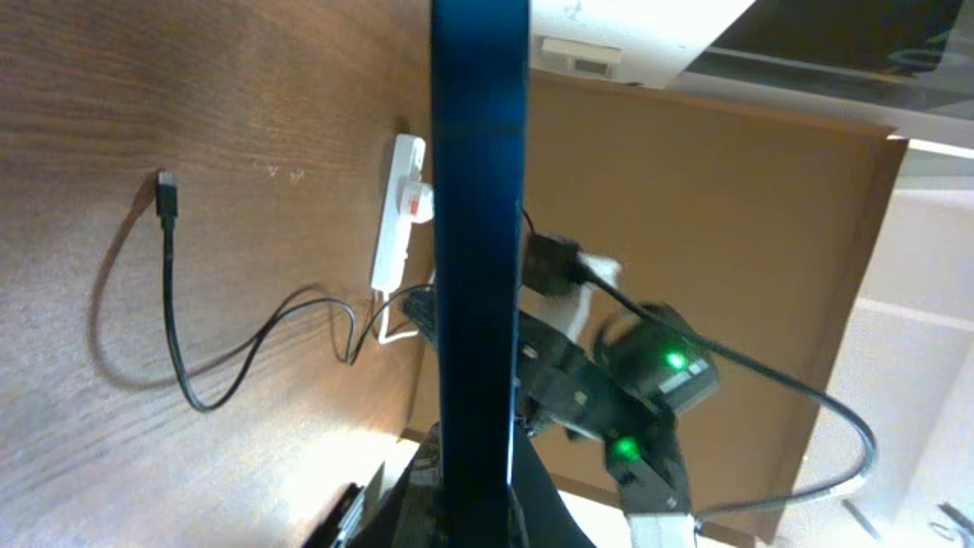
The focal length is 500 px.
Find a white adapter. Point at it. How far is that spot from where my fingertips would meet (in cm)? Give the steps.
Where the fingertips would meet: at (483, 449), depth ≈ 9.5 cm
White adapter: at (407, 207), depth ≈ 62.4 cm
Ahead = object depth - fingertip depth = 62.4 - 9.5 = 52.9 cm
Right of the fingertips ≈ -10.1 cm
Down from the fingertips ≈ -11.8 cm
Distance = √(ahead² + right² + down²) = √(52.9² + (-10.1)² + (-11.8)²) = 55.1 cm
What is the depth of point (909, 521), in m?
2.42
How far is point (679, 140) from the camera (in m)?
0.96
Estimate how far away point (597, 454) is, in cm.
106.7
